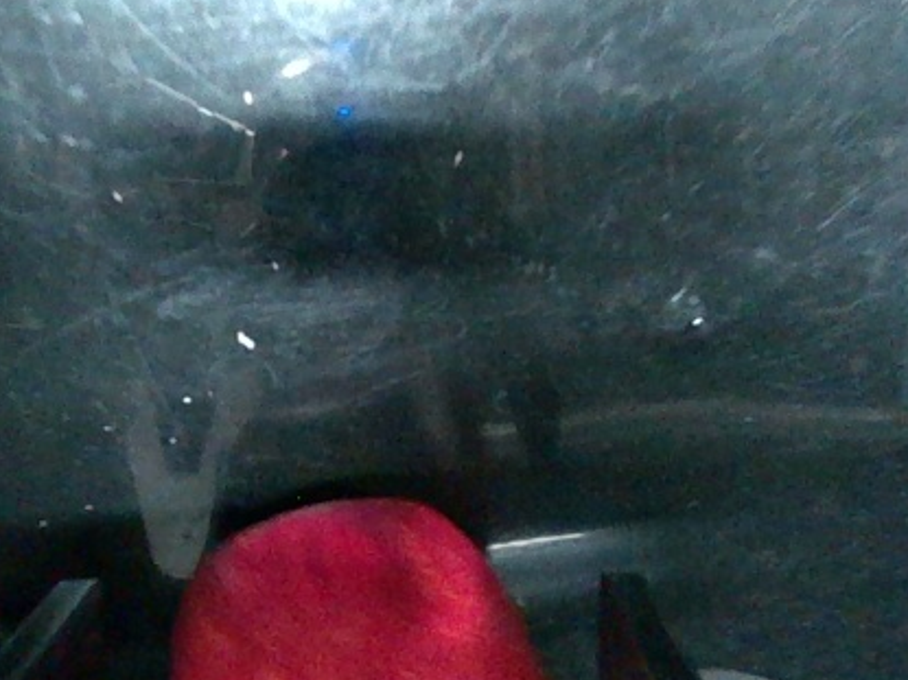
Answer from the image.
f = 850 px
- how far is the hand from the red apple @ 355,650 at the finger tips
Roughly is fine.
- 0.03 m from the fingertips.
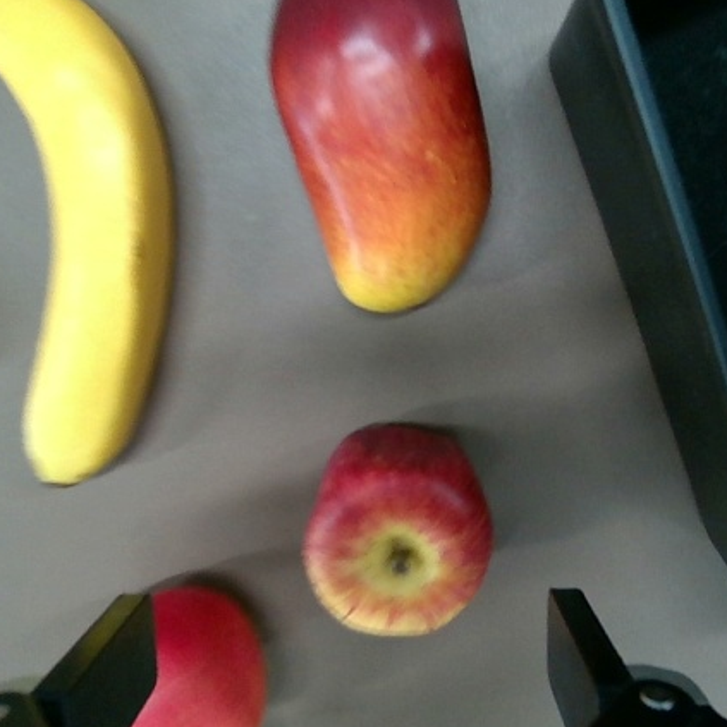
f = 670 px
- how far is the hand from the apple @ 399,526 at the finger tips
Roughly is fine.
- 0.06 m from the fingertips.
